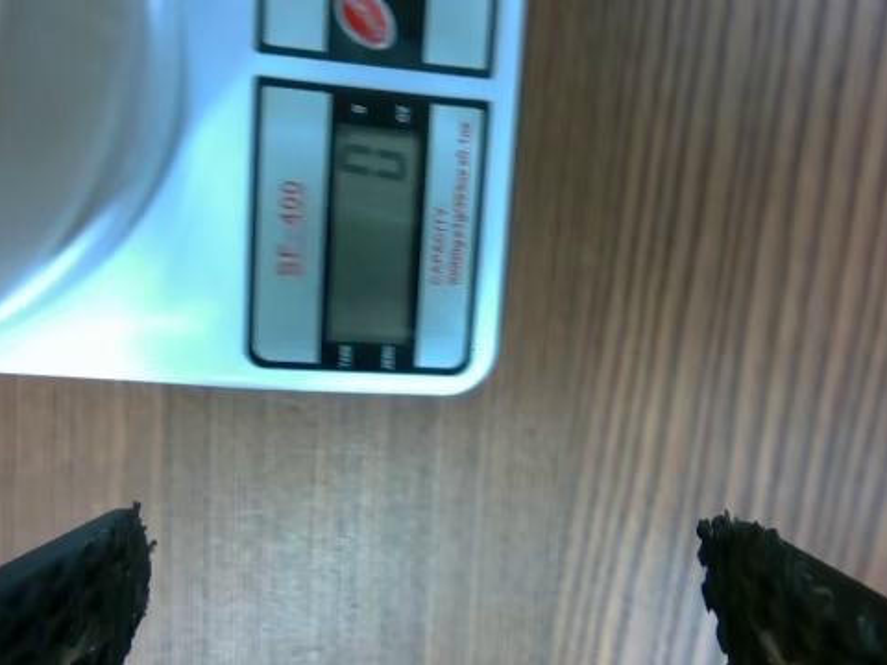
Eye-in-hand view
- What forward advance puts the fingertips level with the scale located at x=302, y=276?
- ~6.4 cm
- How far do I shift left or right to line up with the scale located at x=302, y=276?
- Left 3.3 cm
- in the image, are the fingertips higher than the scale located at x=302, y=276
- No
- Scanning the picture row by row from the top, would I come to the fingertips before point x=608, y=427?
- No
